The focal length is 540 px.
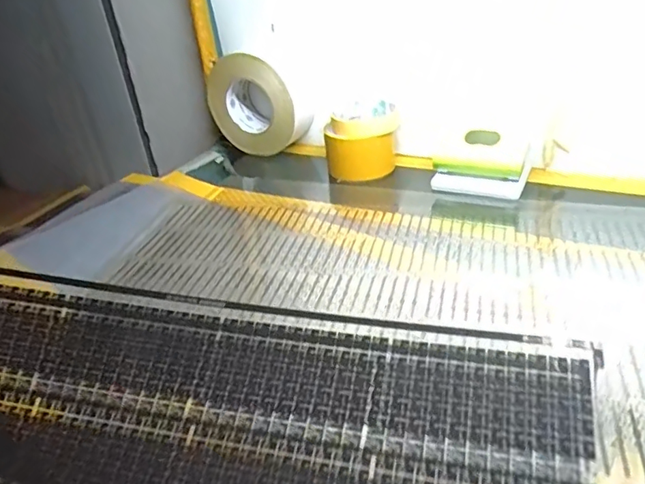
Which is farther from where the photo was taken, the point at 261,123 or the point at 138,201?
the point at 261,123

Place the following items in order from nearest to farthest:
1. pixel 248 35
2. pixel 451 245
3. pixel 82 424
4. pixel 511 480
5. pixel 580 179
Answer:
pixel 511 480 → pixel 82 424 → pixel 451 245 → pixel 580 179 → pixel 248 35

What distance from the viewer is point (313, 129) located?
0.774 metres

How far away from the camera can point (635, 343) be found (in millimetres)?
378

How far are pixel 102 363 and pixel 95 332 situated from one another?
20mm

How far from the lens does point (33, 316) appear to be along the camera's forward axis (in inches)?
13.30

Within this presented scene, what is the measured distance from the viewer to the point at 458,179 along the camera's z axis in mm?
618

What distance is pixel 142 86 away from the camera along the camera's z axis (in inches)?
38.99

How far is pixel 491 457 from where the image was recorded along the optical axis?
0.254 metres

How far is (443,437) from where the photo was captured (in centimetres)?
26.4

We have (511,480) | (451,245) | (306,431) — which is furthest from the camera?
(451,245)

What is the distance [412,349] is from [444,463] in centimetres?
6.0

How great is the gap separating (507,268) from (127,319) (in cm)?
31.4

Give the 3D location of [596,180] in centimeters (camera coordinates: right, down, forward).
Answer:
(31.3, -7.1, 61.5)

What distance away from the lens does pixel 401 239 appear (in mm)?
527

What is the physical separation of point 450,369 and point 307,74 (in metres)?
0.585

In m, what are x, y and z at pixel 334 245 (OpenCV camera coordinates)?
(0.012, 0.003, 0.534)

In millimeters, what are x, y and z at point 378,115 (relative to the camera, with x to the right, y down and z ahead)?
(71, -161, 684)

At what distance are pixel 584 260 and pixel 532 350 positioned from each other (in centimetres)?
22.8

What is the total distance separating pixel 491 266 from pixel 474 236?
51 millimetres

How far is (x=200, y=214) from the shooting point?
63.1 cm

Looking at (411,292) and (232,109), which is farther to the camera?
(232,109)
